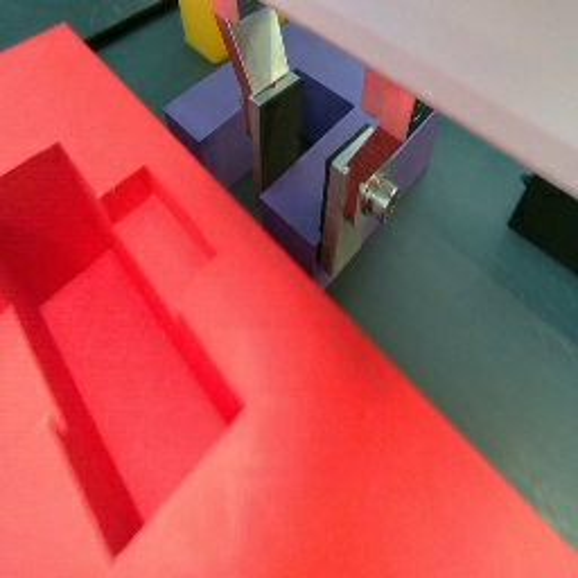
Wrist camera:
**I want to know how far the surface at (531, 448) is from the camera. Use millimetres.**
around 127 millimetres

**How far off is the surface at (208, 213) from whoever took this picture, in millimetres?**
around 108 millimetres

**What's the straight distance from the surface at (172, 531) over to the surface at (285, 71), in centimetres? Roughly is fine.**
around 13 centimetres

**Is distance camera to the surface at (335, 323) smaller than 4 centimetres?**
nope

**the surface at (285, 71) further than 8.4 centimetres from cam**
yep

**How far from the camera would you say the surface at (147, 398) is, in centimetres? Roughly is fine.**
around 13 centimetres

